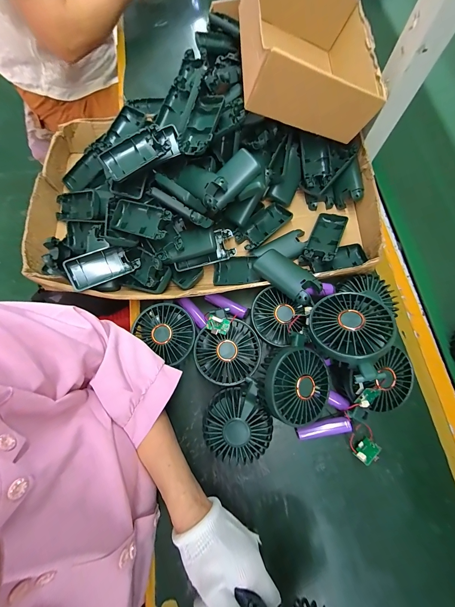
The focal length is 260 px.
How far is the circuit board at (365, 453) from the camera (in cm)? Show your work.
Opposite edges: (358, 442), (377, 459)
True size ≈ 3.2 cm
Apparent size = √((377 − 358)² + (459 − 442)²) = 25 px
Depth = focal length × true size ÷ apparent size = 260 × 3.2 ÷ 25 = 33.3 cm
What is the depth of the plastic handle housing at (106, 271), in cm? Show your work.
Opposite edges: (70, 284), (139, 259)
True size ≈ 10.5 cm
Apparent size = √((139 − 70)² + (284 − 259)²) = 73 px
Depth = focal length × true size ÷ apparent size = 260 × 10.5 ÷ 73 = 37.4 cm
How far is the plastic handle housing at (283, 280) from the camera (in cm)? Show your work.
Opposite edges: (256, 258), (311, 300)
True size ≈ 9.2 cm
Apparent size = √((311 − 256)² + (300 − 258)²) = 69 px
Depth = focal length × true size ÷ apparent size = 260 × 9.2 ÷ 69 = 34.7 cm
